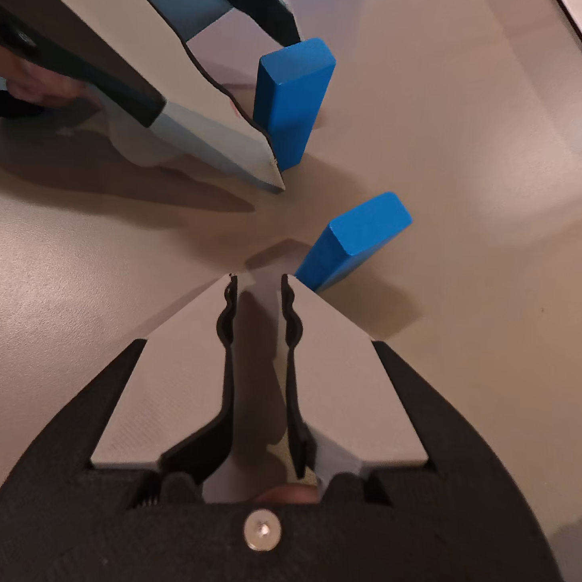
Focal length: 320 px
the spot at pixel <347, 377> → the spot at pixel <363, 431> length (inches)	0.6
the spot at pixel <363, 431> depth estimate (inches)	2.7
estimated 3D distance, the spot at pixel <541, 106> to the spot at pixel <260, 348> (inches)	10.2
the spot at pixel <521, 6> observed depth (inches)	10.9
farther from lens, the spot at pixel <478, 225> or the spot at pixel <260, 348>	spot at pixel <478, 225>
